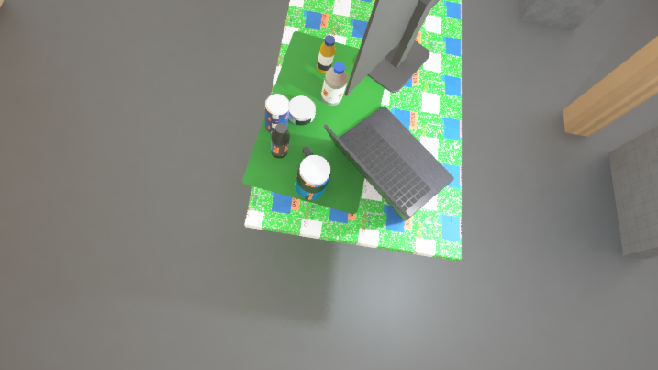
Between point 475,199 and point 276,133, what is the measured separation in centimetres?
120.5

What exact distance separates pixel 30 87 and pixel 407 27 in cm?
168.5

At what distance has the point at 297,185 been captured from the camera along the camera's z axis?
112.0 cm

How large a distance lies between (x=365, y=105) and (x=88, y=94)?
4.389ft

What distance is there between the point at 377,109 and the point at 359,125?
0.083 metres

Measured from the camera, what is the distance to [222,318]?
5.326 ft

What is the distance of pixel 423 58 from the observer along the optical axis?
138.7cm

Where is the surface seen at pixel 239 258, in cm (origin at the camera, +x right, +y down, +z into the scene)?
(-36.7, 29.8, 171.2)

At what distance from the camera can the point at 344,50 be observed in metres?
1.366

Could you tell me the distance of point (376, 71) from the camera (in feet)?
4.403

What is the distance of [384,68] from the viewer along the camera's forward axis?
4.430 feet

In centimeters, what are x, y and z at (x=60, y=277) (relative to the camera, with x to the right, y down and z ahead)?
(-103.2, 35.5, 158.4)

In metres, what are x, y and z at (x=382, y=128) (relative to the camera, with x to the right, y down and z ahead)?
(0.158, -0.170, 1.269)

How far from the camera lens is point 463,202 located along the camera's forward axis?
1.952m

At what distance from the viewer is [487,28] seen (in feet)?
7.700

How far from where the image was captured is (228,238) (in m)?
1.734

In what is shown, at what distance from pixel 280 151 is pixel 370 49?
354 millimetres

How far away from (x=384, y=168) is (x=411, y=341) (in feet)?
2.752
